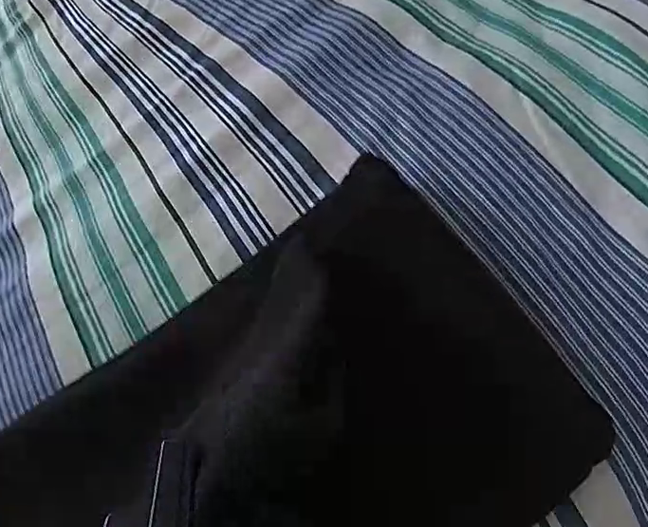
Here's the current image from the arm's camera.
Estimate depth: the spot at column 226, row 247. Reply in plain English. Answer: Estimated at 23.0 cm.
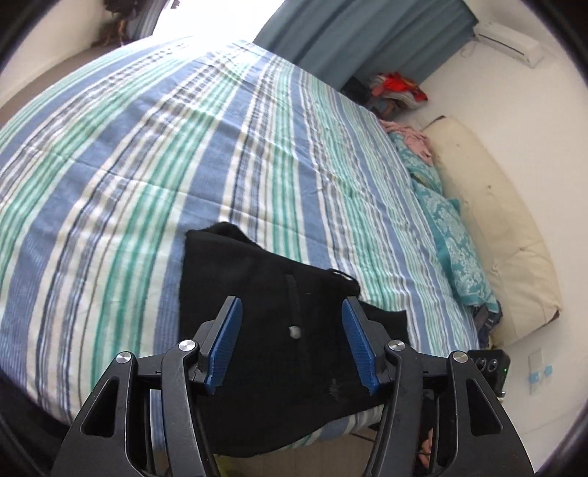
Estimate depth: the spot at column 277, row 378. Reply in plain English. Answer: Estimated at 22.0 cm.
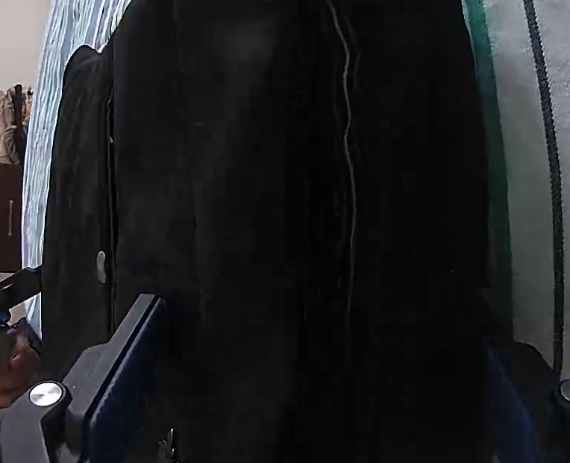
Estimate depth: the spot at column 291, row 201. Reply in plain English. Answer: Estimated at 9.3 cm.
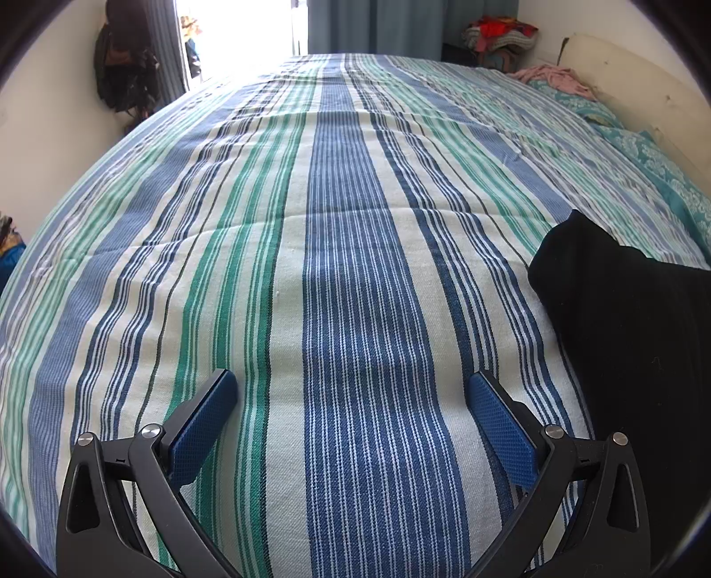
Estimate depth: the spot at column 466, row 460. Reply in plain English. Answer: Estimated at 8.0 cm.
